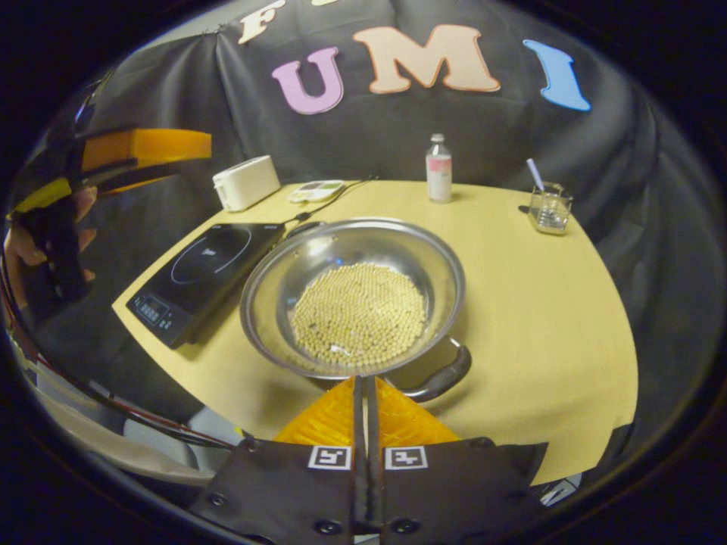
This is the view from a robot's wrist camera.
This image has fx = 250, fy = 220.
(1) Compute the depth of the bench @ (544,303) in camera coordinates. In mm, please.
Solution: 290 mm
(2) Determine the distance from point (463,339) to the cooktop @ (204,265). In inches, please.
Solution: 18.0 in
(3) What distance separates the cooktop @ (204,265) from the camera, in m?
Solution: 0.390 m
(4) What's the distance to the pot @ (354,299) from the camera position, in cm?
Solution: 34.0 cm
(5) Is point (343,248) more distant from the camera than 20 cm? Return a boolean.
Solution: True
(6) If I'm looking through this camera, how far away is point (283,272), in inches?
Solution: 13.5 in
